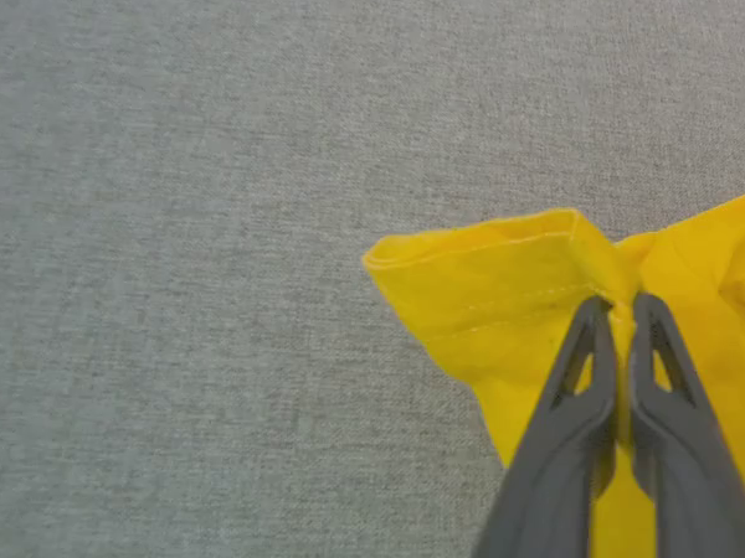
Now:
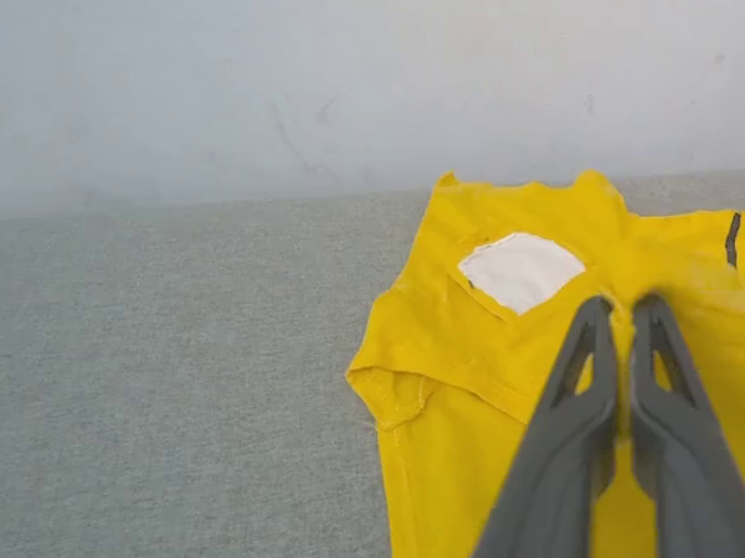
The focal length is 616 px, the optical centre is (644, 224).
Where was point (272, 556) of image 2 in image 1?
[277, 53]
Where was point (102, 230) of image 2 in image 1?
out of view
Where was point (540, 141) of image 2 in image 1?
out of view
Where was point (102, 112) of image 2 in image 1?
out of view
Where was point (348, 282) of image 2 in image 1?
out of view
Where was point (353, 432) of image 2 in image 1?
out of view
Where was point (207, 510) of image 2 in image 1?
out of view
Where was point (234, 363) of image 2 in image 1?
out of view
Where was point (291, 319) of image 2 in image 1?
out of view
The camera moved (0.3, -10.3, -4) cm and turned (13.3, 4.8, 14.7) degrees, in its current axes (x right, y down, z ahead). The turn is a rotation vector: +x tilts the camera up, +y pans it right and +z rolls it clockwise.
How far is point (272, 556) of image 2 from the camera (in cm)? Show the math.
In image 1: (277, 53)
Lens distortion: too large to triangulate
Estimated depth ≈ 22.8 cm
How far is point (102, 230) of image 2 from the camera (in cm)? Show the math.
In image 1: out of view, so can't triangulate
Estimated depth ≈ 37.2 cm
